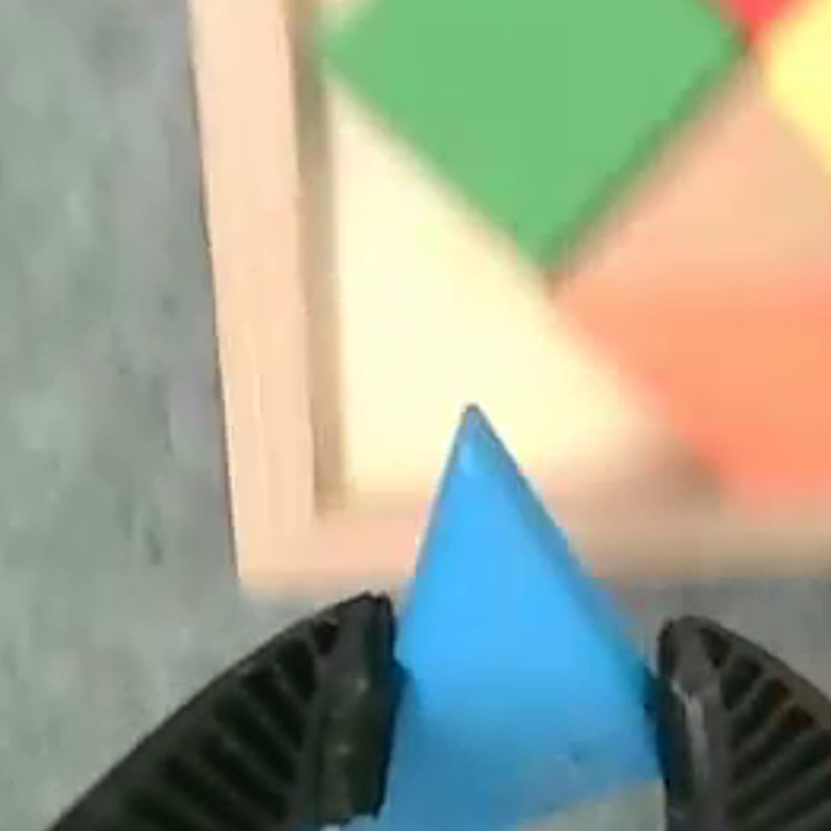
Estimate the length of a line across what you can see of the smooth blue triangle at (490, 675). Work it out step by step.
Physical span ≈ 2.2 cm
Edge pixels: (398, 648), (650, 722)
Apparent span = √((650 - 398)² + (722 - 648)²) = 263 px
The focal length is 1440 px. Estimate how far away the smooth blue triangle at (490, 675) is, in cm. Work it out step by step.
Distance = focal length × physical span / apparent span = 1440 × 2.2 / 263 = 12.0 cm
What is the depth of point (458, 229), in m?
0.172
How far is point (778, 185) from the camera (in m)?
0.173
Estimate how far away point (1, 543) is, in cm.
17.7
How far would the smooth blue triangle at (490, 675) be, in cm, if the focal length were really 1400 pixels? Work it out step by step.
Distance = focal length × physical span / apparent span = 1400 × 2.2 / 263 = 11.7 cm
